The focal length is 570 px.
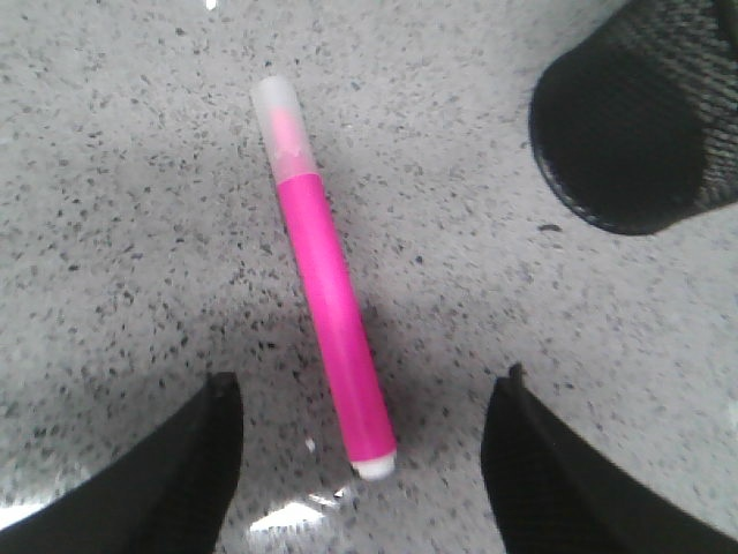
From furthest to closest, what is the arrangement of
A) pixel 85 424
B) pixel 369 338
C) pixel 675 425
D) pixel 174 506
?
1. pixel 675 425
2. pixel 369 338
3. pixel 85 424
4. pixel 174 506

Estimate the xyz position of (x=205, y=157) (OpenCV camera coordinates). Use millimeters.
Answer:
(-56, -33, 195)

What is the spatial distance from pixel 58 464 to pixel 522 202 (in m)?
0.180

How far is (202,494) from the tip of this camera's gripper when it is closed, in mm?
38

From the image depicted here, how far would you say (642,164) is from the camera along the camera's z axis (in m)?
0.192

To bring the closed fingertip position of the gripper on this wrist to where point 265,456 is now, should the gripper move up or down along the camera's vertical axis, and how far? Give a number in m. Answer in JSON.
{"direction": "down", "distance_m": 0.032}

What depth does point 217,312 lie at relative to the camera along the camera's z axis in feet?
0.614

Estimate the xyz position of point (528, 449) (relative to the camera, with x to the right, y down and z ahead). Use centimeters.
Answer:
(2.6, 3.1, 9.2)

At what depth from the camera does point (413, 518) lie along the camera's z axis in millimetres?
191

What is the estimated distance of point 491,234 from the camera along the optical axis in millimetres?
217

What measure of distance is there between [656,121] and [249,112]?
0.135 meters

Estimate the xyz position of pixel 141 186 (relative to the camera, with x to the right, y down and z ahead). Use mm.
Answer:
(-75, -22, 188)

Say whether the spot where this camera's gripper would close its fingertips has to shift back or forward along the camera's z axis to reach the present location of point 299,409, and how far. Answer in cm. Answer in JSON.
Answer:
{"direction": "forward", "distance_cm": 7.2}

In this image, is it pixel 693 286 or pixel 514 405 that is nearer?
pixel 514 405

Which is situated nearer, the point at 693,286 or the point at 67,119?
the point at 67,119

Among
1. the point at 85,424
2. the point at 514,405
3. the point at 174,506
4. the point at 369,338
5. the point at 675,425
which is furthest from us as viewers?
the point at 675,425

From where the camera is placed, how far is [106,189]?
0.186 metres

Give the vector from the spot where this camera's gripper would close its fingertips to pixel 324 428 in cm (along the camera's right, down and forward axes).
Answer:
(-1.5, 2.5, 7.3)

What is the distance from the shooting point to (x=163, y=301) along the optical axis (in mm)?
184

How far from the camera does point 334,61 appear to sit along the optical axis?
213 mm

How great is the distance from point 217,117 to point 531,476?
157 mm

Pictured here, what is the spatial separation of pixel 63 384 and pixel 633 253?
0.210m

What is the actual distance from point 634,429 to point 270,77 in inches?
7.36

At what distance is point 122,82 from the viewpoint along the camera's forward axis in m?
0.193

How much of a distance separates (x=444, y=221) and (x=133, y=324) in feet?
0.371

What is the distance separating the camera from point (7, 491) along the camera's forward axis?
164 millimetres

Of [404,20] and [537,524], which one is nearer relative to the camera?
[537,524]
